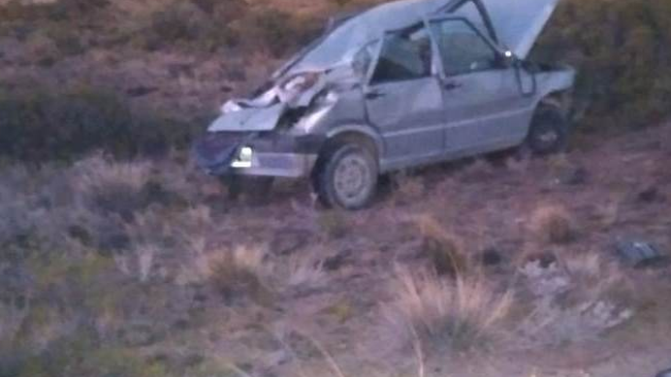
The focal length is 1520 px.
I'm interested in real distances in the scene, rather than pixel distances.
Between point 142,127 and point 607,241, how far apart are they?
29.2 ft

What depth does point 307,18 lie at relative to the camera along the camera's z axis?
36.1 m

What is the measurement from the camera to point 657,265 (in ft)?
36.4

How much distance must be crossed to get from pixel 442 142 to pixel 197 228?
2.83 metres

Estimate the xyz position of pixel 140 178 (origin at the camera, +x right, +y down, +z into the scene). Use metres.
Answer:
(-2.01, -0.10, 15.59)

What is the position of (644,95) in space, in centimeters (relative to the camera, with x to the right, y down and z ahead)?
(409, -123, 2017)

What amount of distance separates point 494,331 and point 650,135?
9405 mm

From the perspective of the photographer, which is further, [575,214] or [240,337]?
[575,214]

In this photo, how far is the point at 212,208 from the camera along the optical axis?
14.9 meters

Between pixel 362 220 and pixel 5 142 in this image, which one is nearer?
pixel 362 220

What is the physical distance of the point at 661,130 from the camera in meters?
18.2

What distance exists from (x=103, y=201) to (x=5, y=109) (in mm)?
4552

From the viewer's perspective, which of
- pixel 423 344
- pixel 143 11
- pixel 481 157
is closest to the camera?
pixel 423 344

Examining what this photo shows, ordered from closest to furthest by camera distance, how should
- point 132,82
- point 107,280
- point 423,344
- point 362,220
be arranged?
point 423,344 → point 107,280 → point 362,220 → point 132,82

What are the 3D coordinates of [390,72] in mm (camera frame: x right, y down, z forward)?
(532, -1129, 14737)

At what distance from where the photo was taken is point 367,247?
12.5 m

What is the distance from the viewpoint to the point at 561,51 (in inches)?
949

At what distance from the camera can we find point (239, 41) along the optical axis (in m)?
34.2

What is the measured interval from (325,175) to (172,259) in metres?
2.41

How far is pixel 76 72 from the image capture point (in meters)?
28.7

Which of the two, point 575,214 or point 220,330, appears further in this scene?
point 575,214

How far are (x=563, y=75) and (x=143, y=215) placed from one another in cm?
514

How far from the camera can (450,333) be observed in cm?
907
